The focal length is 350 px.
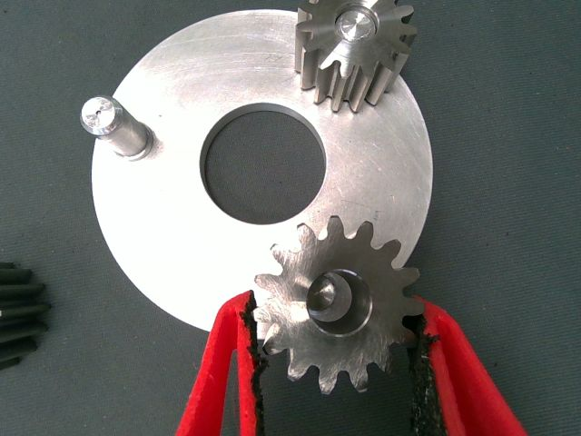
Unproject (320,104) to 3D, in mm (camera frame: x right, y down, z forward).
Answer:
(10, -48, 144)

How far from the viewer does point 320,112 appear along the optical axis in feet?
0.472

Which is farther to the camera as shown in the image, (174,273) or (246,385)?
(174,273)

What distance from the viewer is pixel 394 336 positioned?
0.264ft

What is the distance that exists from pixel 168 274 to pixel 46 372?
0.199ft

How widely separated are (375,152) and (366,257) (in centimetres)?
7.0

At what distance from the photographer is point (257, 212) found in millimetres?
144

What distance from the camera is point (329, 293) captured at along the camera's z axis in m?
0.082

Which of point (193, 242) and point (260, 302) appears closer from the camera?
point (260, 302)

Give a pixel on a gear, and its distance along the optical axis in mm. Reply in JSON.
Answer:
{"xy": [338, 313], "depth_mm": 82}

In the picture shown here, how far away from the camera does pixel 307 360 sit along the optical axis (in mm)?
79

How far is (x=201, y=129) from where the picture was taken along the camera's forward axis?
142 millimetres

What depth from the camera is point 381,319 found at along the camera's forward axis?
8.1 cm

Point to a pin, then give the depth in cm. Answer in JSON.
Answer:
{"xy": [325, 296], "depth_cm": 8.2}

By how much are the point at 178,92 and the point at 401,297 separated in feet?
0.389

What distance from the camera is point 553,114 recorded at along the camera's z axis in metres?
0.153

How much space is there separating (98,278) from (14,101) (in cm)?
8.5

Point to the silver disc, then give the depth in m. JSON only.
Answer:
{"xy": [182, 263], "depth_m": 0.134}

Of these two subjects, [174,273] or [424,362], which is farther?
[174,273]

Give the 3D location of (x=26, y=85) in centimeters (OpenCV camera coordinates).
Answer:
(-11.6, -5.8, 15.0)
